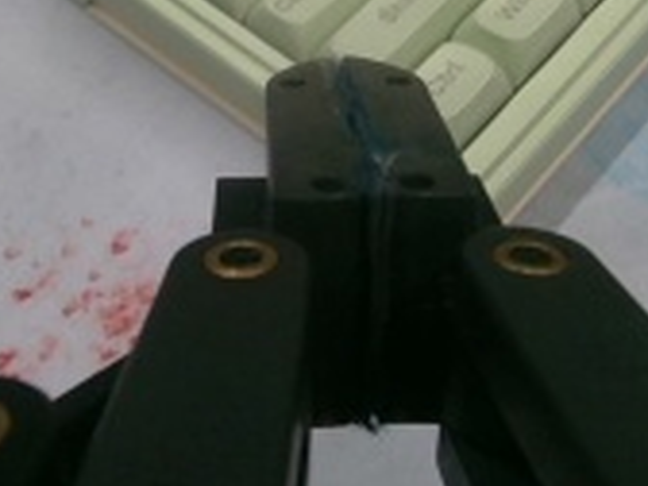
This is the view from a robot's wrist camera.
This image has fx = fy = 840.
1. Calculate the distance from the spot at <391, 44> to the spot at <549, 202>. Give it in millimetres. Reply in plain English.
It's about 49 mm.
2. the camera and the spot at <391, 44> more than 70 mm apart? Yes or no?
Yes
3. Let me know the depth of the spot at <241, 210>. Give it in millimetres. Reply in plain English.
95 mm.
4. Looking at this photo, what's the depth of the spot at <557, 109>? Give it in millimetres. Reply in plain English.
Somewhere near 168 mm.
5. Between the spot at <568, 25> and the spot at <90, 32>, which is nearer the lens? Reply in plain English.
The spot at <568, 25>, it seems.
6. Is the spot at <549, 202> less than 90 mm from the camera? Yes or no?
No
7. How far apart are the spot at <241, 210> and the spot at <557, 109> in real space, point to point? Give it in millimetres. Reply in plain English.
Just about 94 mm.
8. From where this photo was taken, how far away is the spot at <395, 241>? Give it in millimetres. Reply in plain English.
It's roughly 86 mm from the lens.
